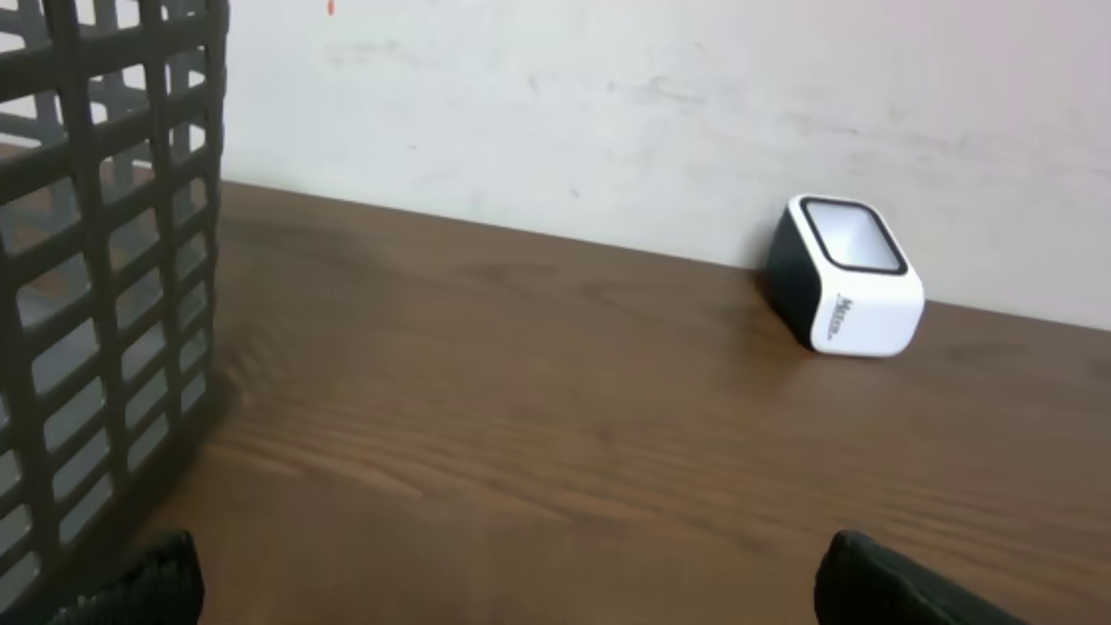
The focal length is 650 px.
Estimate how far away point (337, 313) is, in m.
0.439
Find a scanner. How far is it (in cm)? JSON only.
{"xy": [849, 277], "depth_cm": 46.1}
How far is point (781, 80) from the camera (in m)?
0.524
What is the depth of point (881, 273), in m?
0.466
